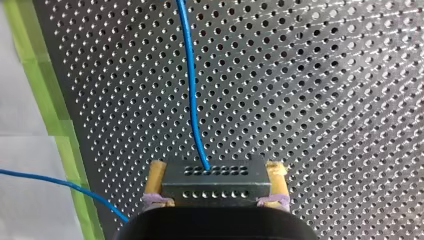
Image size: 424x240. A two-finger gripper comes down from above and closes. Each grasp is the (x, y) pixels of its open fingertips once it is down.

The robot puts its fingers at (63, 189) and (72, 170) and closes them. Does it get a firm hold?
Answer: Yes

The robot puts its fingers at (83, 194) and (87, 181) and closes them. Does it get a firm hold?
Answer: Yes

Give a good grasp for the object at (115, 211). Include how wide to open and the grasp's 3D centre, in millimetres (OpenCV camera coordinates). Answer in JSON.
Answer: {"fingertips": [[72, 191], [76, 172]], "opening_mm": 41, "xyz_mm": [-238, 93, 520]}

